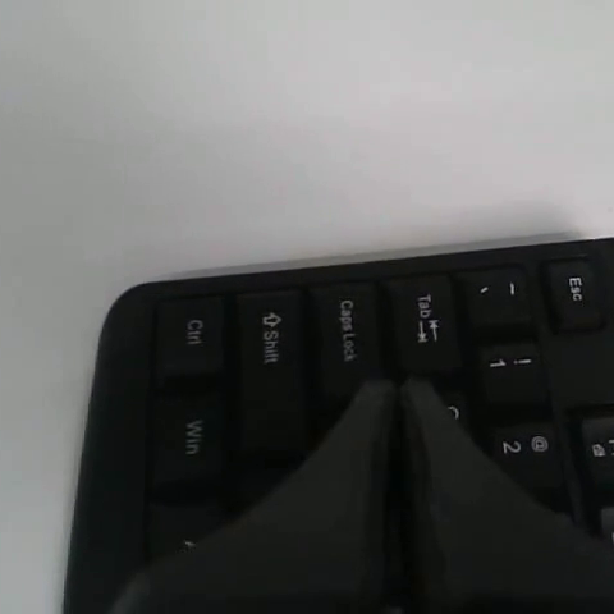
If the end effector travels 5 cm straight along where it's pointed, does it stop short of the keyboard at (x=227, y=376)? Reply YES or NO.
NO

am I lined up on the keyboard at (x=227, y=376) to within 2 cm
Reply YES or NO.
NO

